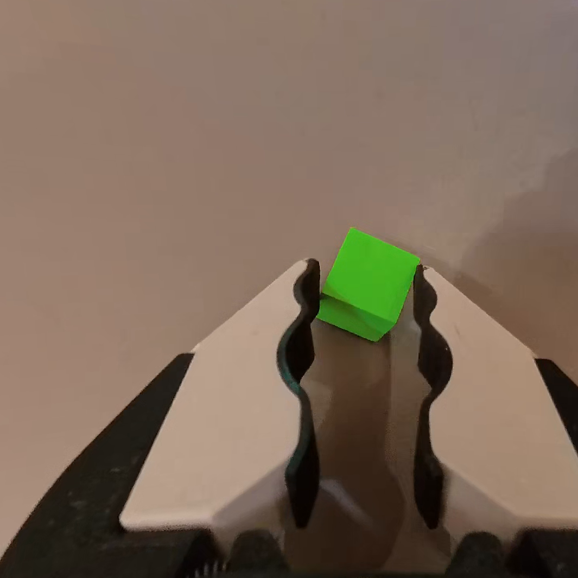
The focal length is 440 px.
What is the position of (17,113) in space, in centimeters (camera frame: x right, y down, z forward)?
(-9.4, -6.3, 18.5)

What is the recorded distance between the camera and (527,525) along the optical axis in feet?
0.183

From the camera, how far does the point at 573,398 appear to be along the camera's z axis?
0.242 ft

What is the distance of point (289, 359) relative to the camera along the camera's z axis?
0.321 ft

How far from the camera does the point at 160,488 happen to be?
71 millimetres

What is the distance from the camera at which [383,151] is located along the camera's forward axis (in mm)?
195

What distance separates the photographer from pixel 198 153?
0.186 m

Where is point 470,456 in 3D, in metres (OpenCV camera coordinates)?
(0.031, 0.028, 0.067)

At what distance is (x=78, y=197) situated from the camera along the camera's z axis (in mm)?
174

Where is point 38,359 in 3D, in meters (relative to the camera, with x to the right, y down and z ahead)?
(-0.074, 0.022, 0.152)

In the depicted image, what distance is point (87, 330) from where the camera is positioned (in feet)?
0.513

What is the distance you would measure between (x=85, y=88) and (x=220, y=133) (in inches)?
2.02

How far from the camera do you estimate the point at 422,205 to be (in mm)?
186
